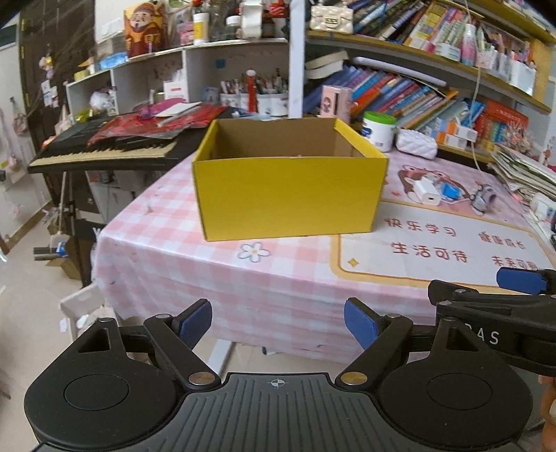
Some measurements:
The keyboard at pixel x=101, y=150 nearer to the lens than the yellow cardboard box at pixel x=288, y=198?
a: Yes
b: No
=> b
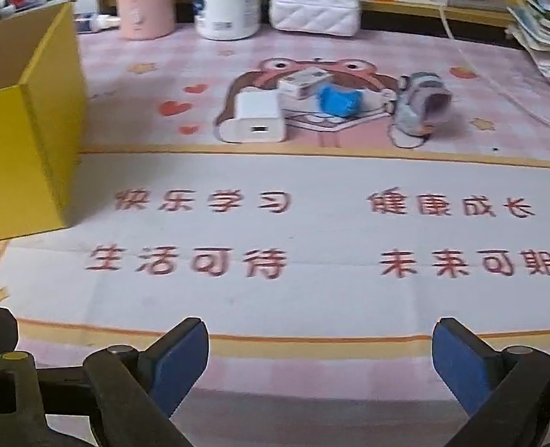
The blue block at pixel x=338, y=103 nearer to the lens than the white pouch at pixel x=314, y=10?
a: Yes
b: No
=> a
